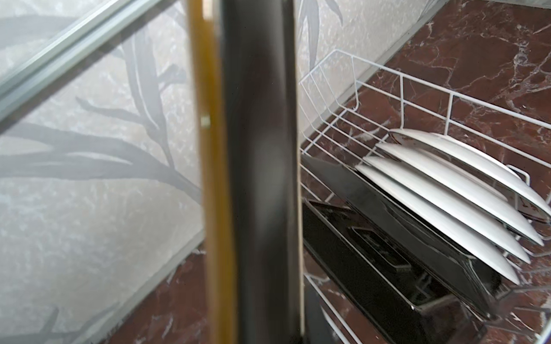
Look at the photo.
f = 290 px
- distance camera the spot at pixel (543, 91)
- approximately 0.472 metres
- Report the point-to-point distance between the spot at pixel (309, 38) and the spot at pixel (328, 133).
- approximately 0.189 metres
- Work out how far the spot at pixel (453, 67) is from the camera's viewpoint.
- approximately 0.572 metres
- Tell me the distance from the camera to the spot at pixel (433, 30).
- approximately 0.647 metres
- In terms of depth, which comes first from the camera: the spot at pixel (309, 38) or the spot at pixel (1, 1)?
- the spot at pixel (1, 1)
- Tell me if the spot at pixel (479, 106) is nearer to the camera than 0.3 metres. Return a boolean.
- false
- Estimate the real-world distance between the spot at pixel (479, 106) and the spot at pixel (433, 30).
- approximately 0.245 metres
- I want to know how far the spot at pixel (328, 133) is from the camera.
- approximately 0.620 metres
